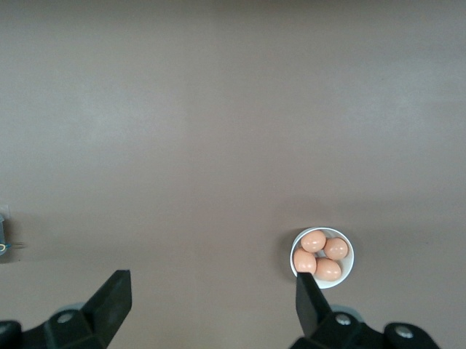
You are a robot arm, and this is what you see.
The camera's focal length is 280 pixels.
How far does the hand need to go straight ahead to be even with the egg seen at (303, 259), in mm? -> 341 millimeters
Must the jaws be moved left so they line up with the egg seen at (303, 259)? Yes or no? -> No
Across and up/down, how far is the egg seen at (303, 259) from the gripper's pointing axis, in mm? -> Right by 141 millimeters / down by 137 millimeters
